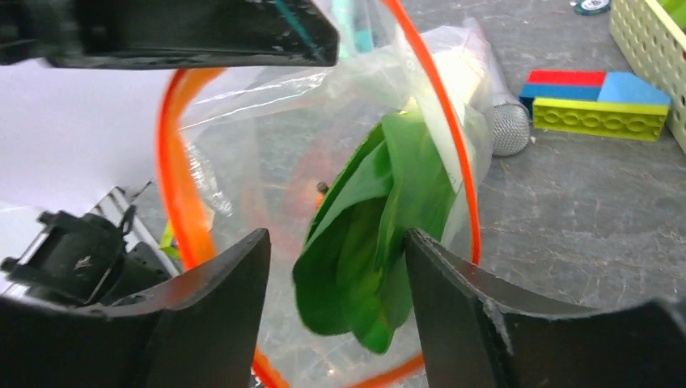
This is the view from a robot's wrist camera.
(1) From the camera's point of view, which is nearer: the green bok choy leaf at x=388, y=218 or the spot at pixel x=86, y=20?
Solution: spot at pixel x=86, y=20
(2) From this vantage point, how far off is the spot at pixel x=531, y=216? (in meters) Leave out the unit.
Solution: 0.299
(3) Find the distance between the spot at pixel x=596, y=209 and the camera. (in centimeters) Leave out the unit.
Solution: 28.0
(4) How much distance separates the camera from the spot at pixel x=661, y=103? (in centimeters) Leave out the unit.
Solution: 27.5
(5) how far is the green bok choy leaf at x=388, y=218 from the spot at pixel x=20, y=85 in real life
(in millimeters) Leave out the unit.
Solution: 637
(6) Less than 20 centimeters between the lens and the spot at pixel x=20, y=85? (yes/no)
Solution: No.
